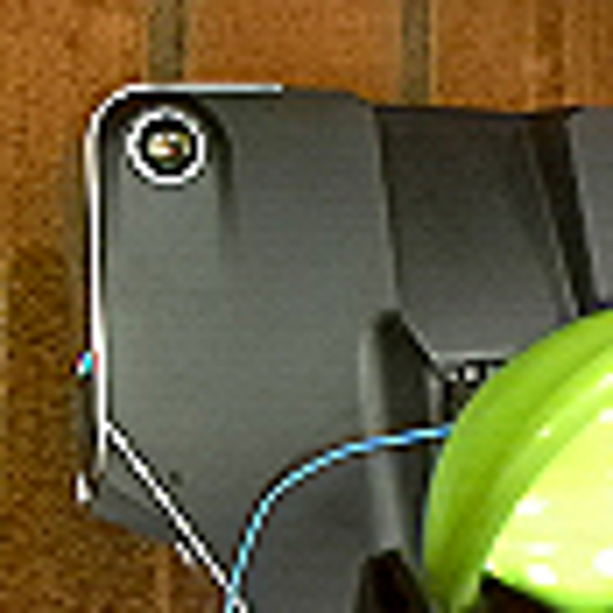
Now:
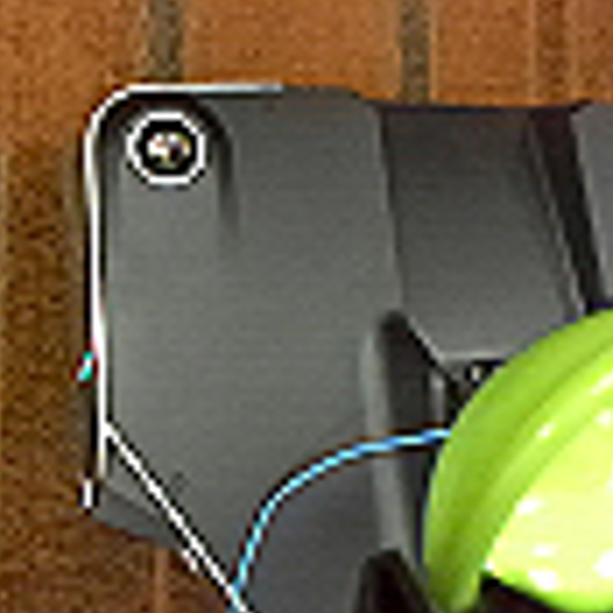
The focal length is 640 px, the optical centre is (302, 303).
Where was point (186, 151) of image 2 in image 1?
moved
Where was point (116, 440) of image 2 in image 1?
moved
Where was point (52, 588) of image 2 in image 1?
out of view
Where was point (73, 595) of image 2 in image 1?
out of view
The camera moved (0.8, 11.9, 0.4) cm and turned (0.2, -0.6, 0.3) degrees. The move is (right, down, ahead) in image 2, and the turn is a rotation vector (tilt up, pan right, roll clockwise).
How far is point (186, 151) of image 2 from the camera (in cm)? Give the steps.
Match in image 1: it moved, so can't triangulate
Depth by eye ≈ 46.4 cm
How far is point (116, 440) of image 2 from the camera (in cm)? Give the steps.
Match in image 1: it moved, so can't triangulate
Depth by eye ≈ 42.0 cm
